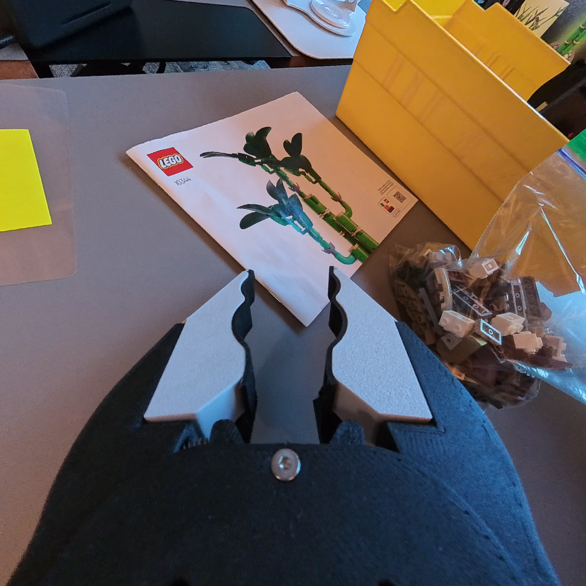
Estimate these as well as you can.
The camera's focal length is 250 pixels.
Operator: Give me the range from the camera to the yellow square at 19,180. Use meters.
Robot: Somewhere near 0.148 meters.
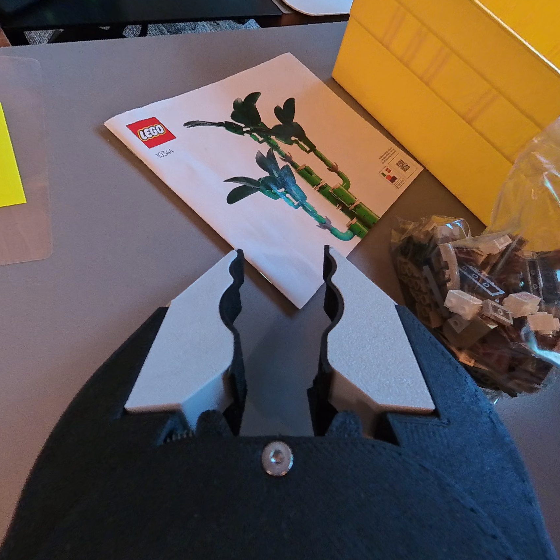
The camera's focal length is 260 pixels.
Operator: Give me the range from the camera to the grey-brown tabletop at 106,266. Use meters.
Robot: Somewhere near 0.147 meters.
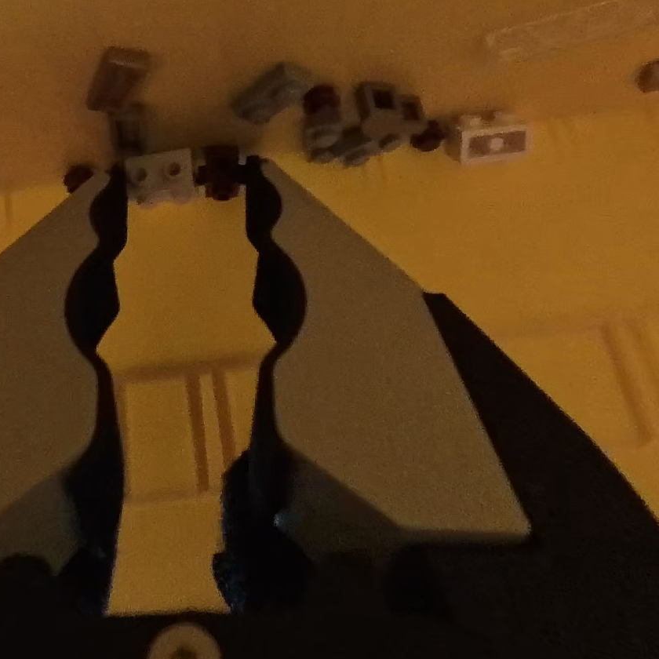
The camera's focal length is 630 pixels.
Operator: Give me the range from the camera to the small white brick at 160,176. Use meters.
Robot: Somewhere near 0.136 meters.
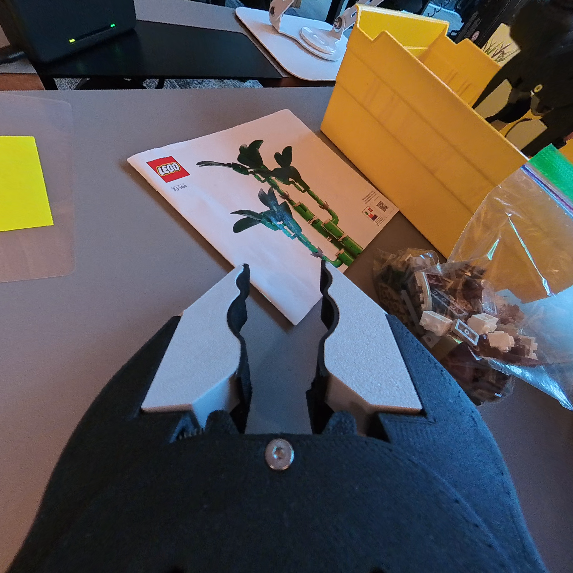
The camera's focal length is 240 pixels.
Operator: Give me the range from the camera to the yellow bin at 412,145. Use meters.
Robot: Somewhere near 0.226 meters.
